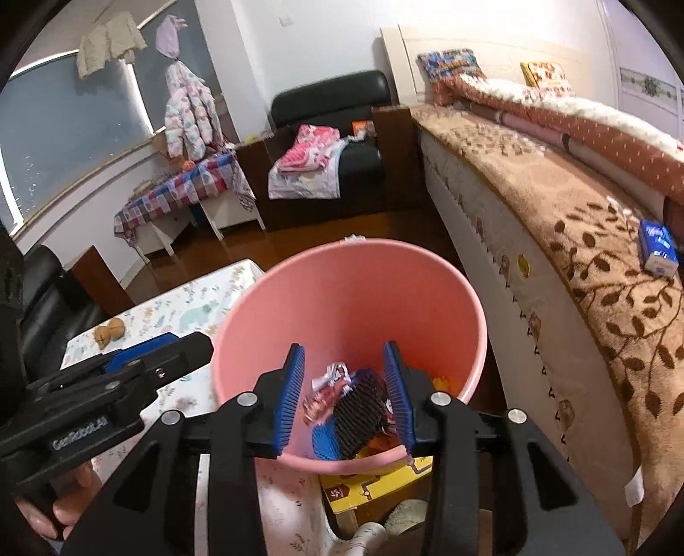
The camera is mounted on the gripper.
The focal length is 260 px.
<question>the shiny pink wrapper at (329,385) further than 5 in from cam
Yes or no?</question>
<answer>yes</answer>
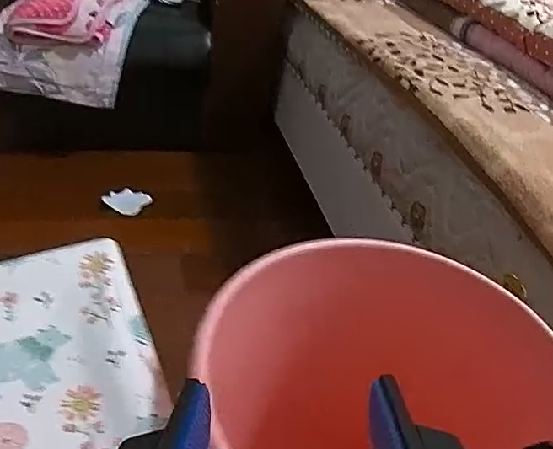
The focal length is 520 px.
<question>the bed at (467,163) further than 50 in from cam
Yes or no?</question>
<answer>no</answer>
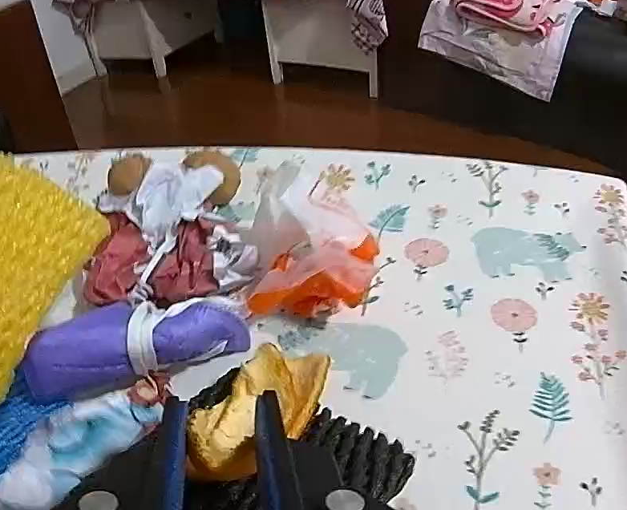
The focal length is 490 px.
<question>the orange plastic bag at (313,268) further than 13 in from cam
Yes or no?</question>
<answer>no</answer>
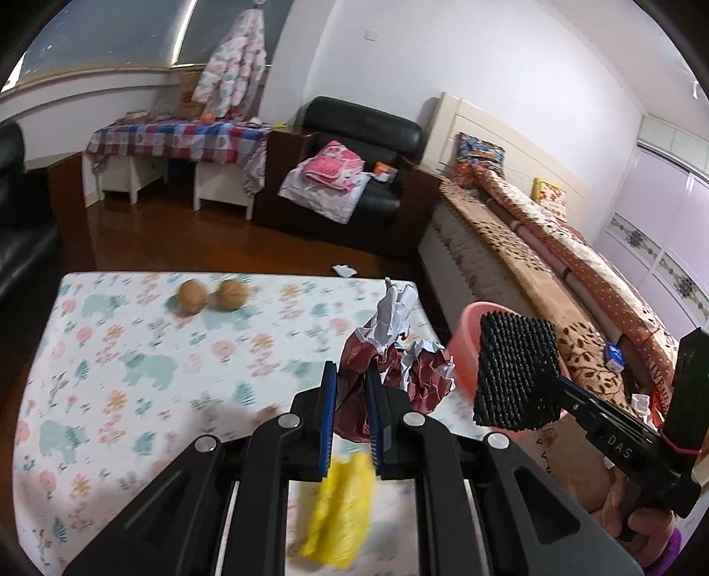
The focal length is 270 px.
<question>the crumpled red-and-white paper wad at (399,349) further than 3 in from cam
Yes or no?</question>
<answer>yes</answer>
